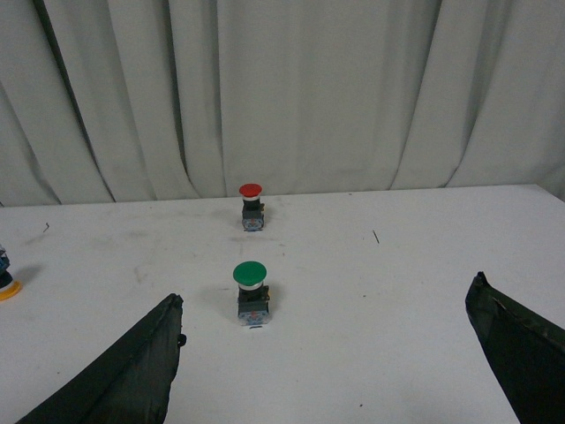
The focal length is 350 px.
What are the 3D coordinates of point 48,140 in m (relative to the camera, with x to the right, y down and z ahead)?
(-0.415, -0.134, 0.616)

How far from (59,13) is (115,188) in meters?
0.30

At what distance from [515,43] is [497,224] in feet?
0.96

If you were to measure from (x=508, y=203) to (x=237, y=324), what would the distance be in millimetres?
564

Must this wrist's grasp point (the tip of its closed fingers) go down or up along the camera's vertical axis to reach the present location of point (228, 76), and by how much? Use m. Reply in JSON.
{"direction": "up", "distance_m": 0.246}

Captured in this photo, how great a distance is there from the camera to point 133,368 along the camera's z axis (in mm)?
78

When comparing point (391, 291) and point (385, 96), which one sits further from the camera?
point (385, 96)

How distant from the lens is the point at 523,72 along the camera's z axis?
1.891ft

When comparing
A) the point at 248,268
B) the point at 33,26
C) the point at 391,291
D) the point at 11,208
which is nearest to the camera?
the point at 248,268

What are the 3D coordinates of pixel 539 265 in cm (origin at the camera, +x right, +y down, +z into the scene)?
(37.8, 7.2, 51.3)

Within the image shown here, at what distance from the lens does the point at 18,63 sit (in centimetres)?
54.2

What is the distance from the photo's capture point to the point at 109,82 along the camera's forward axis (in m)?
0.56

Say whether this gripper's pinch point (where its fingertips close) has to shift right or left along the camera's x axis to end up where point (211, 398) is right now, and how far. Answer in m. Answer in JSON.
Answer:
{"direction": "left", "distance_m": 0.080}

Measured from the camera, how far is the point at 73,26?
0.51m

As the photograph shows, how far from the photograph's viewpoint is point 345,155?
662mm

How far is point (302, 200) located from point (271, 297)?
10.76 inches

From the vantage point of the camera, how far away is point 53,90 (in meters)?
0.57

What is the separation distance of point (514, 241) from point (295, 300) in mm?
378

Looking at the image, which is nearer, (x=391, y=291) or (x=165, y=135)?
(x=391, y=291)

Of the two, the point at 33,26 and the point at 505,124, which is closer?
the point at 33,26

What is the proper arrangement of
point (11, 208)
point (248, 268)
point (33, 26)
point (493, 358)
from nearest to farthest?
point (493, 358), point (248, 268), point (33, 26), point (11, 208)

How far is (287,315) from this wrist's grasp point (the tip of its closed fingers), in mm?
355

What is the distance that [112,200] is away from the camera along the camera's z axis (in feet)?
2.33

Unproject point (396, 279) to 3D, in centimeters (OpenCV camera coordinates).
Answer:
(15.9, 8.9, 49.3)

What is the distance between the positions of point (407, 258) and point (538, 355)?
0.48 m

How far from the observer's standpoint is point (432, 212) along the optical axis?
646mm

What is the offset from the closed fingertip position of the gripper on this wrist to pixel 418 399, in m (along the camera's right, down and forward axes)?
(0.124, 0.158, 0.242)
